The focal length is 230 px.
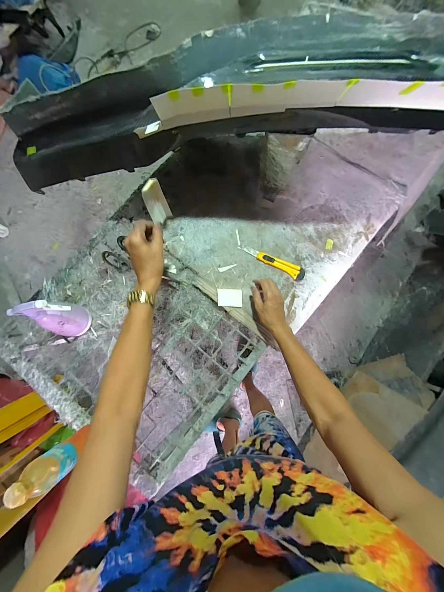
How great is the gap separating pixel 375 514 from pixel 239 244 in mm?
598

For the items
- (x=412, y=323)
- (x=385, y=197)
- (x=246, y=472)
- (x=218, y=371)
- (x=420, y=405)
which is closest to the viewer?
(x=246, y=472)

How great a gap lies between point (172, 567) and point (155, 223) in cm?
47.4

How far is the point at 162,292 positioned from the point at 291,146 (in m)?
0.495

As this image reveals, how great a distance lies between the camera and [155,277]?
0.437 meters

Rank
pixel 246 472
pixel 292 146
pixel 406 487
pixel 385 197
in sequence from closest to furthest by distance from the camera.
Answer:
pixel 406 487
pixel 246 472
pixel 292 146
pixel 385 197

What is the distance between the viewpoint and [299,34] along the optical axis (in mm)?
459

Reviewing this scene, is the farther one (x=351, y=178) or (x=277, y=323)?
(x=351, y=178)

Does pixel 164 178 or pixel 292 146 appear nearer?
pixel 292 146

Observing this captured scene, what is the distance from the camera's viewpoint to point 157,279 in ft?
1.441

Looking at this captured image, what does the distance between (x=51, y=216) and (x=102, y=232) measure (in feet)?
3.827

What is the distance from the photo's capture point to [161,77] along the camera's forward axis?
1.359ft

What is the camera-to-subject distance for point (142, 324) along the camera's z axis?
0.414 m

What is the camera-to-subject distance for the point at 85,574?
191 millimetres

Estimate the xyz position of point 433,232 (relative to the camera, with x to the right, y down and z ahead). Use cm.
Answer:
(118.6, -35.8, 128.9)

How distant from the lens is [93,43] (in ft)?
5.443

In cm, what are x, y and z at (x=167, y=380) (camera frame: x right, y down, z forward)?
(-14.9, 23.3, 63.0)

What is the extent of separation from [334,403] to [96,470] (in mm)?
383

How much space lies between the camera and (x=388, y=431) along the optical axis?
3.358 ft

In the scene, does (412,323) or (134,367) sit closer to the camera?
(134,367)

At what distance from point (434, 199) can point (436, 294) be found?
2.065 ft

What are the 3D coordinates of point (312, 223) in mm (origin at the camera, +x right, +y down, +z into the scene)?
(277, -220, 699)

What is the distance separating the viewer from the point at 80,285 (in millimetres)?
663
